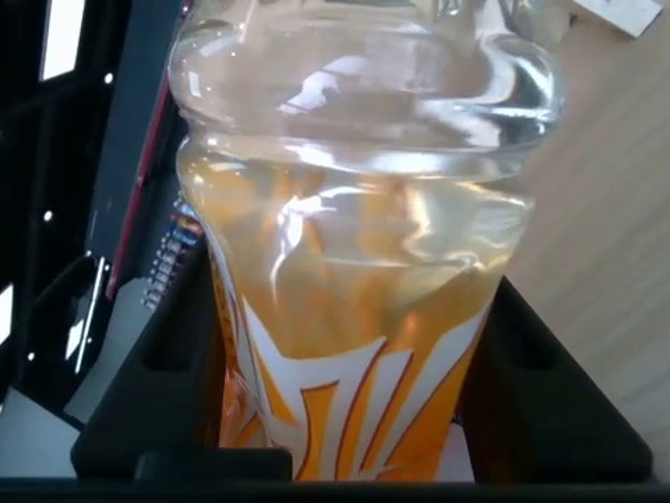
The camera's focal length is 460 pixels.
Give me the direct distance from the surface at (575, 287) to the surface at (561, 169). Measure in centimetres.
10.3 centimetres
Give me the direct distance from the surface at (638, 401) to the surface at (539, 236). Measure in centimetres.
13.9 centimetres
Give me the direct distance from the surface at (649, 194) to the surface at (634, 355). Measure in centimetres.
8.6 centimetres
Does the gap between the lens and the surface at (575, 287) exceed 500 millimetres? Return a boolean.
false
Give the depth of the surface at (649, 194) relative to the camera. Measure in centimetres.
23.6 centimetres
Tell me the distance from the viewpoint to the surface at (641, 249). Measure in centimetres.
22.4 centimetres
